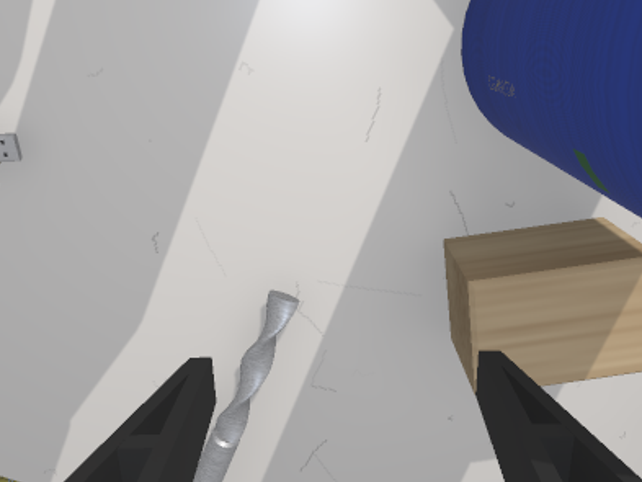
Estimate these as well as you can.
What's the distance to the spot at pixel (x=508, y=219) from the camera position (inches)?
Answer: Approx. 7.1 in.
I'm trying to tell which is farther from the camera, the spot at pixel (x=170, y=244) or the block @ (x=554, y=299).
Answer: The spot at pixel (x=170, y=244).
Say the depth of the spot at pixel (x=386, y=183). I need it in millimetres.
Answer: Approx. 176 mm.
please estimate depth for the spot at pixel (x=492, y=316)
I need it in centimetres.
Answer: Approx. 15.4 cm.
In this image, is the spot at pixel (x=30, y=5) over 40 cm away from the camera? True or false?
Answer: False.
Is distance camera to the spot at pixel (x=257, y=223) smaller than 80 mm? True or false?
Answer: False.
